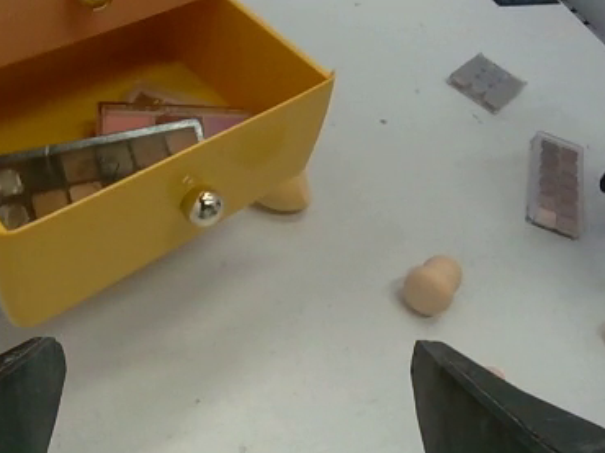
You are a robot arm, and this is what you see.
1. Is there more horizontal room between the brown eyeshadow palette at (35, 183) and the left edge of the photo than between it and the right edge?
no
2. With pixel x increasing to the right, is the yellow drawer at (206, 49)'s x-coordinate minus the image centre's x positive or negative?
negative
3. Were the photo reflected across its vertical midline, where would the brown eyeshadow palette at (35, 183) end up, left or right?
right
